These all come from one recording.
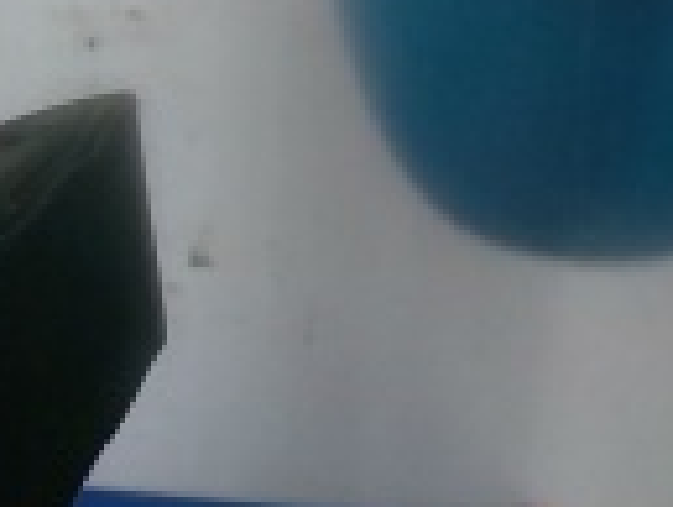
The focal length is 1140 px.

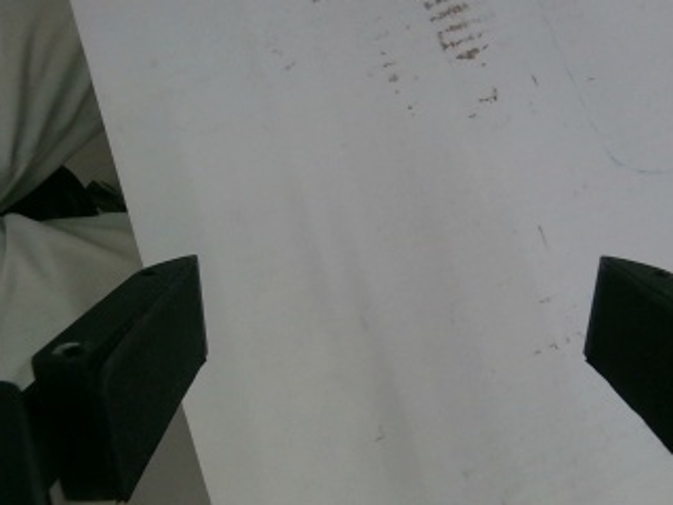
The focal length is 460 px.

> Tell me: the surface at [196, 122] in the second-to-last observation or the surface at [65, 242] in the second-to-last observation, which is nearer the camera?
surface at [65, 242] in the second-to-last observation
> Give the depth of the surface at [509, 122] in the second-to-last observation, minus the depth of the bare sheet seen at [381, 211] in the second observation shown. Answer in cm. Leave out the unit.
-19
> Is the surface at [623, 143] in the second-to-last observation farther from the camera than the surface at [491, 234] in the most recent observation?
no
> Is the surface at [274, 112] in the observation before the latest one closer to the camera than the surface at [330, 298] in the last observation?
no
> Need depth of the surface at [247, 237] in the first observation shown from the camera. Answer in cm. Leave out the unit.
37
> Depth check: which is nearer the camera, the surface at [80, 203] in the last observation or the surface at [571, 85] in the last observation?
surface at [571, 85] in the last observation
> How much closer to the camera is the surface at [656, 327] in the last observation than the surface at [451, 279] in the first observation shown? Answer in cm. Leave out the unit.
28
